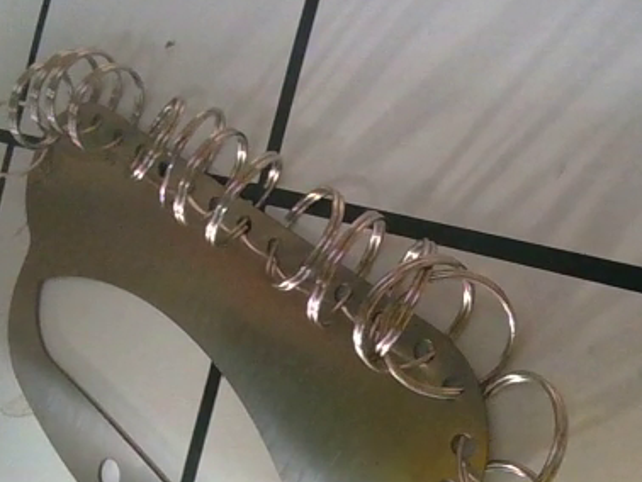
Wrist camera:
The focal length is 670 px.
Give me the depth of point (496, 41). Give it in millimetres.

123mm

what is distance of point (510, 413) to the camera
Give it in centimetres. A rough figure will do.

11cm

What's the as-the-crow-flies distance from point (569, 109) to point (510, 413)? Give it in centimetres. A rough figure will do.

5cm

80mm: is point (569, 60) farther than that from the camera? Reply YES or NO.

YES

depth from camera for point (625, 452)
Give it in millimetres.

99mm

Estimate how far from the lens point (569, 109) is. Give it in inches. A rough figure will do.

4in

